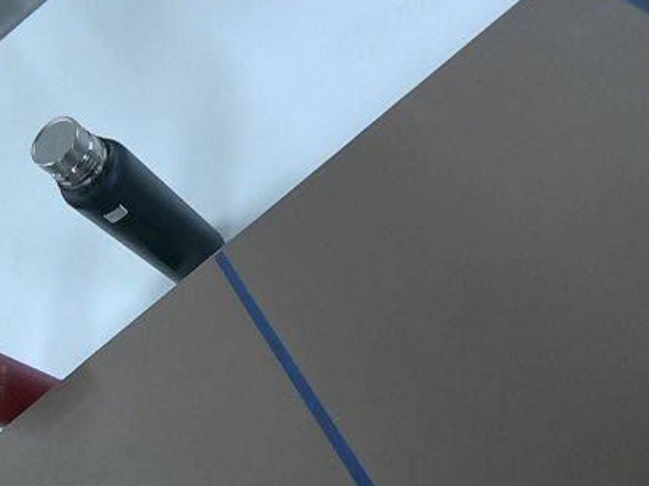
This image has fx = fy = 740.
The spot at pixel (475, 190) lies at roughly 58.5 cm from the camera.
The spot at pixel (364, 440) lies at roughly 52.8 cm from the camera.
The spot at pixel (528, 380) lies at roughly 50.3 cm from the camera.
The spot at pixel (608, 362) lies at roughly 48.7 cm from the camera.
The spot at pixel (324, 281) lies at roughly 60.1 cm from the camera.
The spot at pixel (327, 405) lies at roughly 55.1 cm from the camera.
